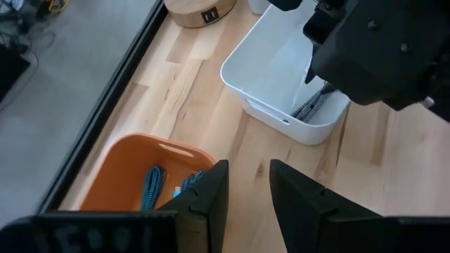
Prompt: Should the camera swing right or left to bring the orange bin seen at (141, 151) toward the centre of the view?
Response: left

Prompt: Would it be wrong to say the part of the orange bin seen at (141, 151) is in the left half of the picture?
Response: no

